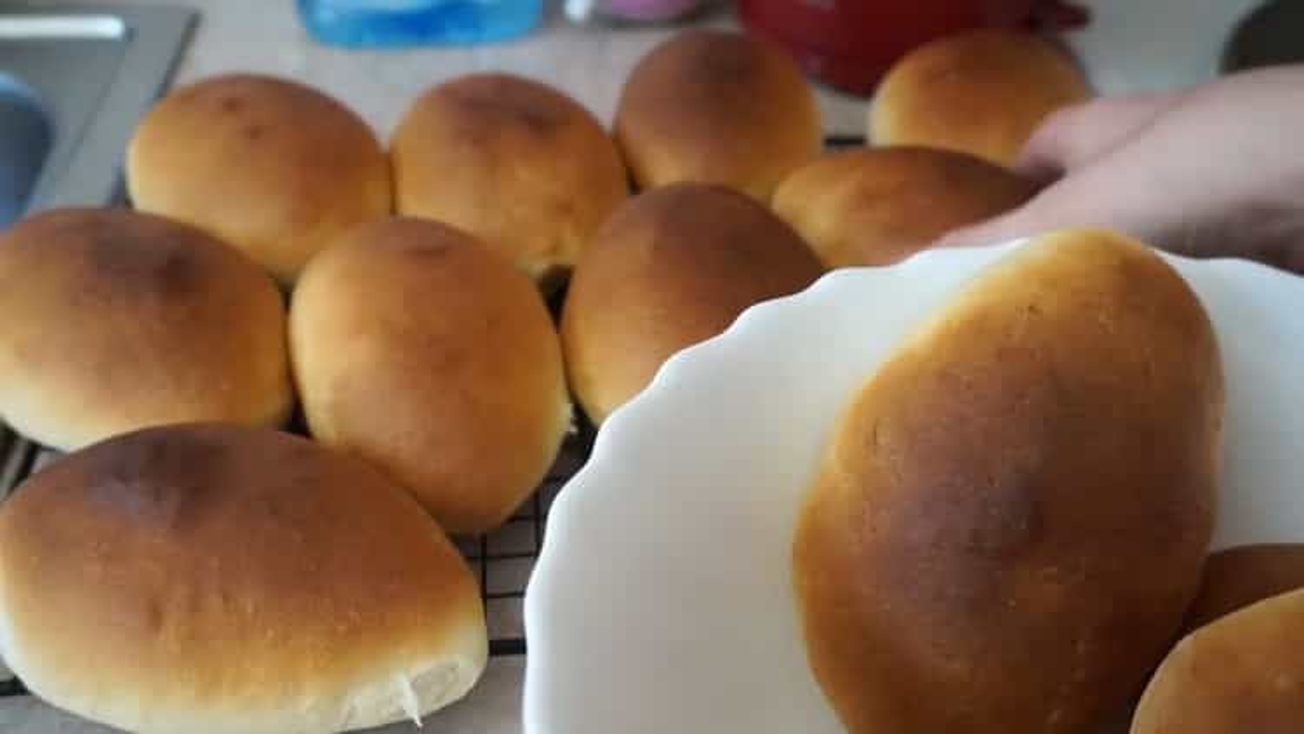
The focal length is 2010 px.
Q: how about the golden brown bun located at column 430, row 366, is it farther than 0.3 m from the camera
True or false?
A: True.
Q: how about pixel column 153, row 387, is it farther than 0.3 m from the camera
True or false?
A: True.
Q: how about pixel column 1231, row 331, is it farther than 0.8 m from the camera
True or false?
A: False.
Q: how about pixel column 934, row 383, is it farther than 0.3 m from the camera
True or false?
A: True.
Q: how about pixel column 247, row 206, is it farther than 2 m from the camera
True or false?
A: False.
